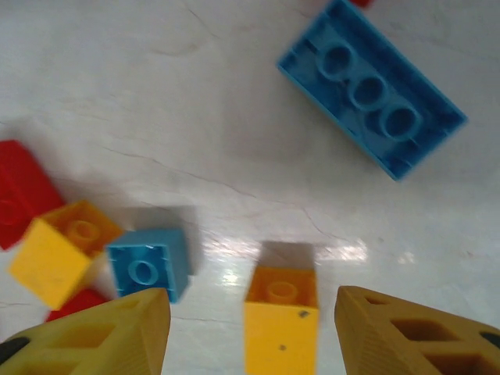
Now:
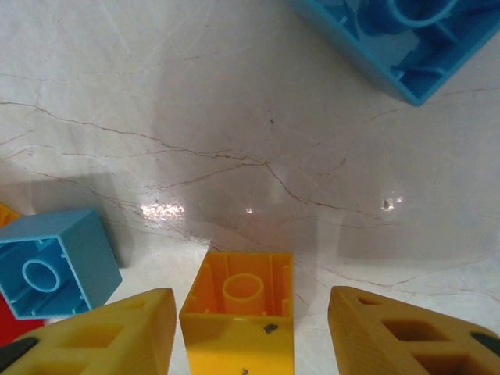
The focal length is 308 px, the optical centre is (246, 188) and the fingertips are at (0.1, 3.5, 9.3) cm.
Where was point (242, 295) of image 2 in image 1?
[281, 294]
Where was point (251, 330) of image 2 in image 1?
[290, 315]
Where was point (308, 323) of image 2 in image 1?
[323, 326]
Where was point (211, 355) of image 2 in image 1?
[259, 332]
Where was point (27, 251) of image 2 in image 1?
[136, 254]
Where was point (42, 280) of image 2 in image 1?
[143, 276]
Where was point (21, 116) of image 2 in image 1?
[141, 164]
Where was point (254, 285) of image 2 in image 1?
[290, 289]
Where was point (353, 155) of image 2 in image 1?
[361, 207]
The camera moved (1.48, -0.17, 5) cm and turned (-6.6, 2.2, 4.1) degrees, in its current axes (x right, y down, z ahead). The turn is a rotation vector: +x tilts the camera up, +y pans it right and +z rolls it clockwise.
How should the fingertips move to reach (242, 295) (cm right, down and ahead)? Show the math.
Same point in image 1: (281, 294)
Lens distortion: small
With the camera's turn undone = (281, 294) rotated by (6.6, -2.2, -4.1) degrees = (274, 253)
Disparity in y = 253 − 295 = -42 px
Pixels from centre = 253 − 188 = 65 px
Depth = (focal length × move down − pixels from centre × move ahead) ÷ disparity = (308 × (-0.17) − 65 × 5) ÷ (-42) = (-52.36 − 325) ÷ (-42) = -377.36 ÷ (-42) = 9.0 cm
Right of the camera = (x − centre x) × depth ÷ focal length = (242 − 246) × 9.0 ÷ 308 = -0.1 cm
Down from the camera = (y − centre y) × depth ÷ focal length = (295 − 188) × 9.0 ÷ 308 = 3.1 cm
From the fingertips = (right, down, depth) − fingertips = (-0.1, 3.1, 9.0) − (0.1, 3.5, 9.3) = (-0.2, -0.4, -0.3) cm
Would the fingertips close on that exact spot? yes
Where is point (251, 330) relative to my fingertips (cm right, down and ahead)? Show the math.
Same point in image 1: (290, 315)
Lens distortion: small
With the camera's turn undone = (290, 315) rotated by (6.6, -2.2, -4.1) degrees = (284, 272)
Disparity in y = 272 − 330 = -58 px
Pixels from centre = 272 − 188 = 84 px
Depth = (focal length × move down − pixels from centre × move ahead) ÷ disparity = (308 × (-0.17) − 84 × 5) ÷ (-58) = (-52.36 − 420) ÷ (-58) = -472.36 ÷ (-58) = 8.1 cm
Right of the camera = (x − centre x) × depth ÷ focal length = (251 − 246) × 8.1 ÷ 308 = 0.1 cm
Down from the camera = (y − centre y) × depth ÷ focal length = (330 − 188) × 8.1 ÷ 308 = 3.7 cm
From the fingertips = (right, down, depth) − fingertips = (0.1, 3.7, 8.1) − (0.1, 3.5, 9.3) = (0.0, 0.2, -1.2) cm
Would the fingertips close on that exact spot? yes
